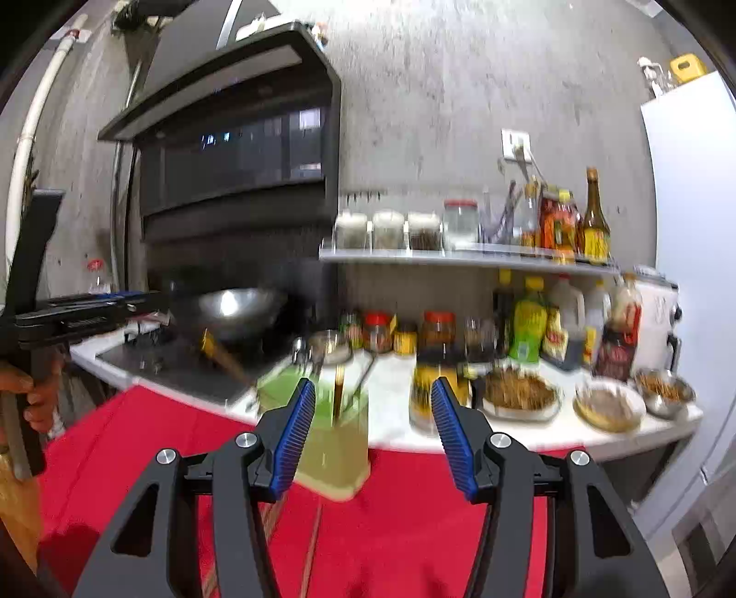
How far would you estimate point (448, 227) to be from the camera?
26.00 inches

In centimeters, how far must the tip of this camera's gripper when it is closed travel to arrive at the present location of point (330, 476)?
26.0

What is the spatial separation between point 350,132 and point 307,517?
2.942ft

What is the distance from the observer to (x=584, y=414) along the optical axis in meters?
0.431

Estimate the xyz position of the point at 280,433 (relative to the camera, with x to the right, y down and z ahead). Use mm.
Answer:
(-30, 39, 84)

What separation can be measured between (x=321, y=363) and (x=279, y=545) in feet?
1.668

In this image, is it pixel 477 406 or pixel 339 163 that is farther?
pixel 339 163

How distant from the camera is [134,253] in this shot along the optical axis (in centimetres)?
99.2

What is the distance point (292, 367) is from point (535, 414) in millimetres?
584

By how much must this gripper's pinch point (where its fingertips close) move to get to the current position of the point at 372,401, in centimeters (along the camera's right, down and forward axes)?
(0.2, 14.6, 44.4)

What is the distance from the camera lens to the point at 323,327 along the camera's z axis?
0.873 m

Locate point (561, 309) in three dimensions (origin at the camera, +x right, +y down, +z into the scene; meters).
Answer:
(0.521, -0.014, 0.650)

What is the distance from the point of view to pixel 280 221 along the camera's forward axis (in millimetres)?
787

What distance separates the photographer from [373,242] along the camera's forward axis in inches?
28.15

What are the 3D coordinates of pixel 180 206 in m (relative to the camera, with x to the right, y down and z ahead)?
(-0.723, -0.409, 0.836)

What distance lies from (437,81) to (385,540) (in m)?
1.035

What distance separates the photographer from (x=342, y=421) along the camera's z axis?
0.296 meters

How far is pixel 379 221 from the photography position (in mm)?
658

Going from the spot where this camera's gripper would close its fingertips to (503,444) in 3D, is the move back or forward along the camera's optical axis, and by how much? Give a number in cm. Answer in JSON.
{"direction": "back", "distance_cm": 5.7}

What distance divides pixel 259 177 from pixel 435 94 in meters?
0.581

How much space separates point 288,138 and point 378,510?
2.924 feet

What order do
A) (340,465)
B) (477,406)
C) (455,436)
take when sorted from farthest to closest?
1. (477,406)
2. (340,465)
3. (455,436)

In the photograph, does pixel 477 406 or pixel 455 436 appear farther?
pixel 477 406

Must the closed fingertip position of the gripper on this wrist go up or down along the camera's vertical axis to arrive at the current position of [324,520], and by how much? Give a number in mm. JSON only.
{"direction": "down", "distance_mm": 221}

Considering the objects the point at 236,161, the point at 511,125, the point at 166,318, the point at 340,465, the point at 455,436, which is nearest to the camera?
the point at 455,436

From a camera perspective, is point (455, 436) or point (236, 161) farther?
point (236, 161)

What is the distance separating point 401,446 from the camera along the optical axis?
0.427m
